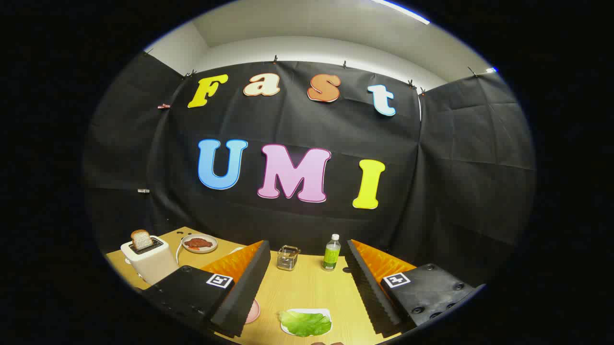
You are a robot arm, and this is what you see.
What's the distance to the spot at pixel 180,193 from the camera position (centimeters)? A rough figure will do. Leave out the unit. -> 77
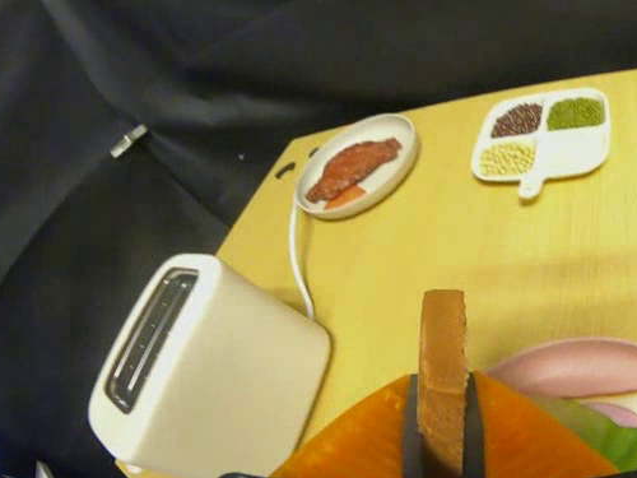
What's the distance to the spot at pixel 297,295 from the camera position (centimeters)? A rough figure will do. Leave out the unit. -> 49
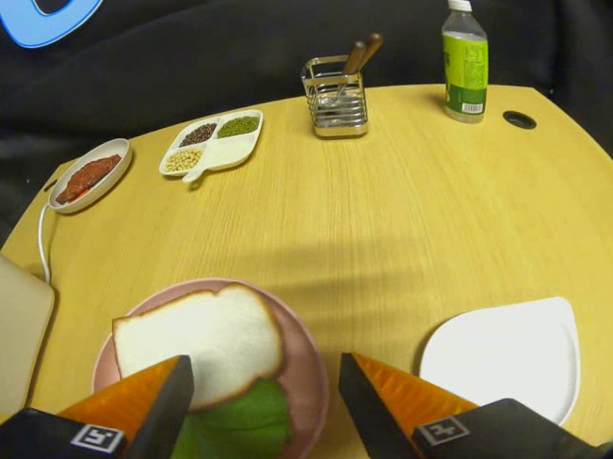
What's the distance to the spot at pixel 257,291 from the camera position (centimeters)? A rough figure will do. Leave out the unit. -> 24
